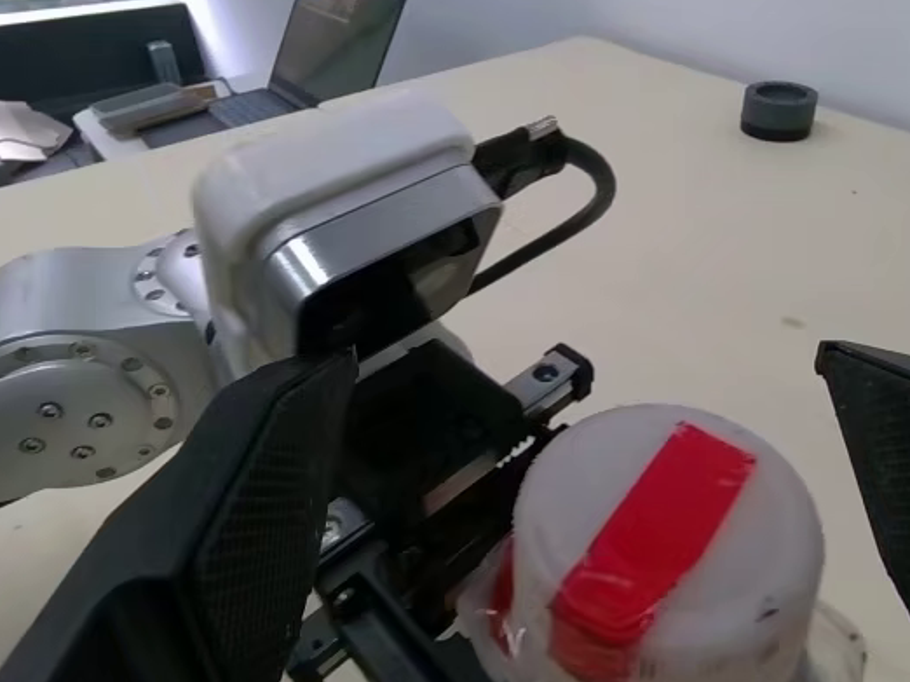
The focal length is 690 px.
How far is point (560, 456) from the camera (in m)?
0.097
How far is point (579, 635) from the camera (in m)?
0.081
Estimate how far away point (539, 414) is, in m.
0.164
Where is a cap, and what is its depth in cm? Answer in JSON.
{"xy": [668, 555], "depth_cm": 8.2}
